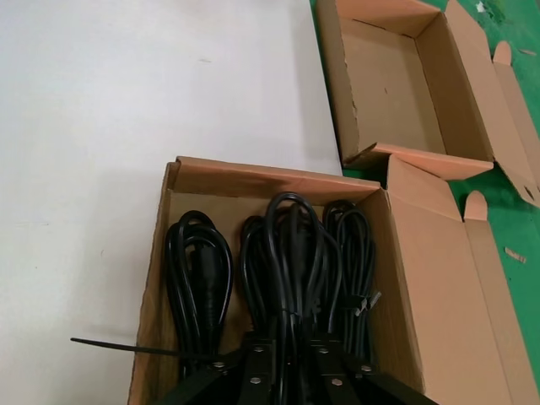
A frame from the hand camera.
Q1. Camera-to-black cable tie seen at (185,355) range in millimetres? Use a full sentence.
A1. The black cable tie seen at (185,355) sits 220 mm from the camera.

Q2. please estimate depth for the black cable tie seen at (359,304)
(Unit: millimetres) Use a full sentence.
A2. The z-distance from the camera to the black cable tie seen at (359,304) is 264 mm.

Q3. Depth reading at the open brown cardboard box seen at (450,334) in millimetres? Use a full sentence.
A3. The open brown cardboard box seen at (450,334) has a depth from the camera of 309 mm.

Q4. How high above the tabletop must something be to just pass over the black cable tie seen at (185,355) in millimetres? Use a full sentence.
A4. The top of the black cable tie seen at (185,355) is 42 mm above the tabletop.

